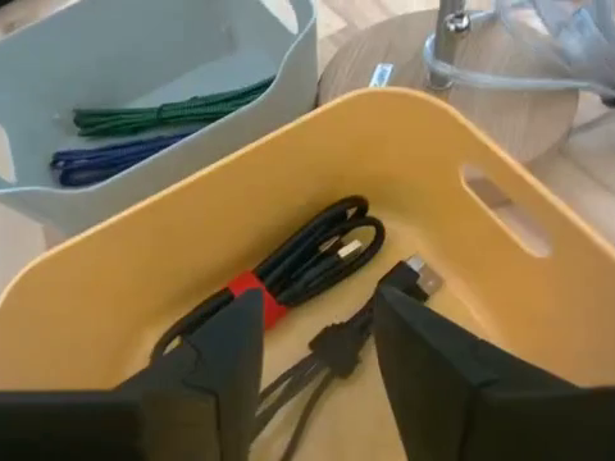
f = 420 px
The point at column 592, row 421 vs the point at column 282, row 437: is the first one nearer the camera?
Yes
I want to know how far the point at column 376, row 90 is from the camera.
Its depth is about 177 mm.
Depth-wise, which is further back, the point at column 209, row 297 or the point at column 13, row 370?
The point at column 209, row 297 is the farther one.
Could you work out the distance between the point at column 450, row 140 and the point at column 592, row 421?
140 mm or so.
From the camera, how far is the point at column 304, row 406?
Close to 189 mm.
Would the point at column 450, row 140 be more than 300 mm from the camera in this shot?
No
